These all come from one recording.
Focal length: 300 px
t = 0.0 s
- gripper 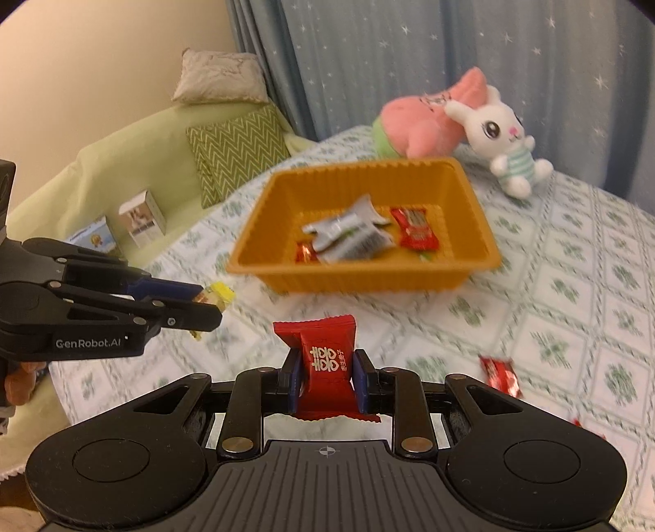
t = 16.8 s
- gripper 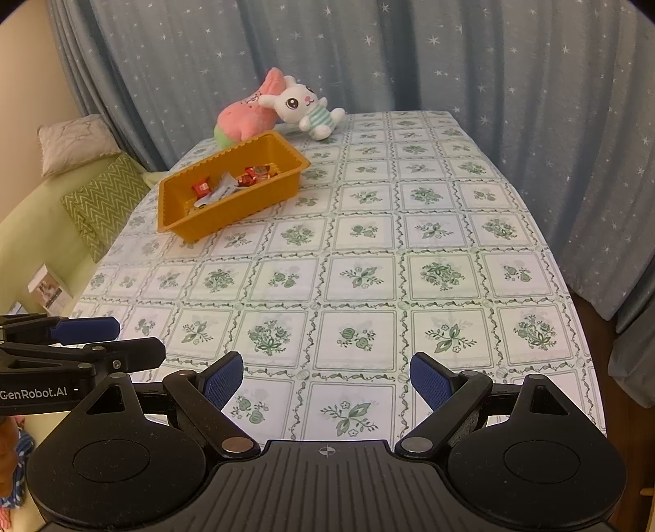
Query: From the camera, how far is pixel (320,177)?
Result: 0.554 meters.
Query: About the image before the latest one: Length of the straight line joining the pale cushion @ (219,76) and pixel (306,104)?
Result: 0.431 meters.
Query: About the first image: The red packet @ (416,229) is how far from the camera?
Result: 0.347 meters.
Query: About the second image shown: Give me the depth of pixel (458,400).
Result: 0.074 meters.
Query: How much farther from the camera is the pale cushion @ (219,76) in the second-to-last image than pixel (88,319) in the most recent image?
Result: 0.901 meters.
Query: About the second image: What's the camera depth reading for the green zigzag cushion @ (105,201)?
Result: 1.079 meters.
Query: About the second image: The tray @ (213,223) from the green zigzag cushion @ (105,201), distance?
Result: 1.038 meters.
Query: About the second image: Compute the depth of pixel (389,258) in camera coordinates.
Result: 0.392 meters.
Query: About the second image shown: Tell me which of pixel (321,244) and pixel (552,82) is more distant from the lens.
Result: Pixel (552,82).
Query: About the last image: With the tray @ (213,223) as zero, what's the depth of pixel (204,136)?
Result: 0.655 meters.
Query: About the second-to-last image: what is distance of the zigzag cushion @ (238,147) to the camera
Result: 1.133 meters.
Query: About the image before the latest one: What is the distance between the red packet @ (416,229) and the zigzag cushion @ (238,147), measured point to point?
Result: 1.038 meters.
